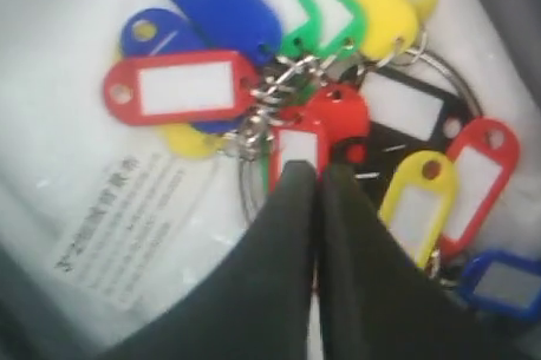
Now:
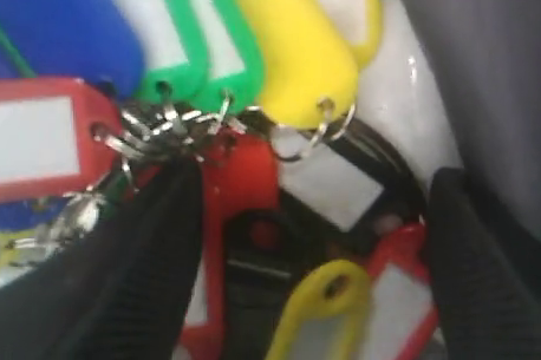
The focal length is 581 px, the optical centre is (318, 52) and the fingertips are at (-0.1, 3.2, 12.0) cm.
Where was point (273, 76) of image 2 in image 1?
[364, 25]
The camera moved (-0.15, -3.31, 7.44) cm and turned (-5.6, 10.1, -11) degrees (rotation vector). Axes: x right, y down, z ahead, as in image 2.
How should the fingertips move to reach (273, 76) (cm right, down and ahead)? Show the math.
Match in image 1: (364, 25)
Lens distortion: small
Corrected for the turn = (364, 25) rotated by (5.6, -10.1, 11) degrees = (272, -33)
Disparity in y = -33 - 76 = -109 px
Pixels from centre = -33 - 52 = -85 px
Depth = (focal length * move down - pixels from centre * move ahead) / disparity = (581 * (-3.31) - (-85) * 7.44) / (-109) = (-1923.11 - (-632.4)) / (-109) = -1290.71 / (-109) = 11.8 cm
Right of the camera = (x - centre x) * depth / focal length = (273 - 318) * 11.8 / 581 = -0.9 cm
Down from the camera = (y - centre y) * depth / focal length = (76 - 52) * 11.8 / 581 = 0.5 cm
Offset = (right, down, depth) - fingertips = (-0.9, 0.5, 11.8) - (-0.1, 3.2, 12.0) = (-0.8, -2.7, -0.2) cm
Would the fingertips close on that exact spot? no
